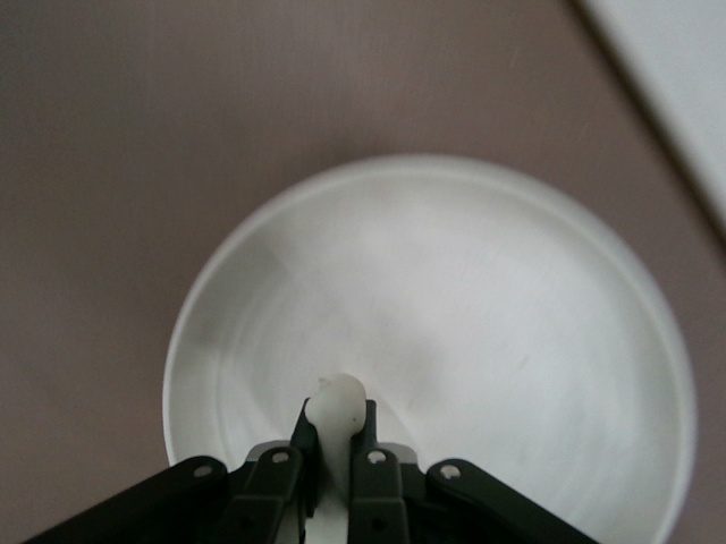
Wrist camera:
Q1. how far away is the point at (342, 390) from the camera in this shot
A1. approx. 13.8 cm

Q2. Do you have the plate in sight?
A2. yes

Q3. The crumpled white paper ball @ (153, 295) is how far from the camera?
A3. No crumpled white paper ball in view, so I can't say.

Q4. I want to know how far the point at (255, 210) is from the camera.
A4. approx. 19.0 cm

